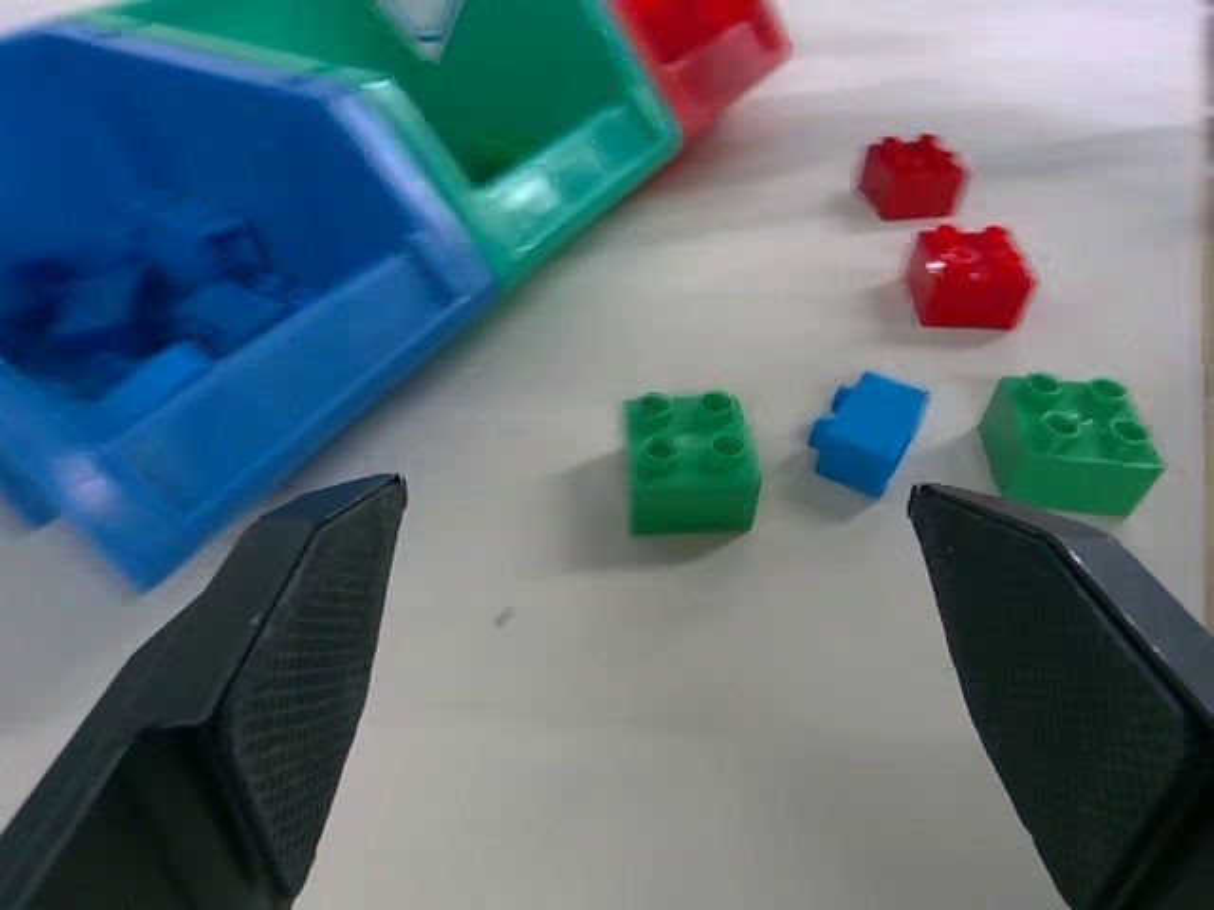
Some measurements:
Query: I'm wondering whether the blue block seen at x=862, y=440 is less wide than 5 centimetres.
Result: yes
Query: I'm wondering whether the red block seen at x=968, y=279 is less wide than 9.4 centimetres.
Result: yes
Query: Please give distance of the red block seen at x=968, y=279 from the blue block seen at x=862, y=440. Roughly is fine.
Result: 0.08 metres
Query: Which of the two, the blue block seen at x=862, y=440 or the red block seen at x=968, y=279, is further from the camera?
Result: the red block
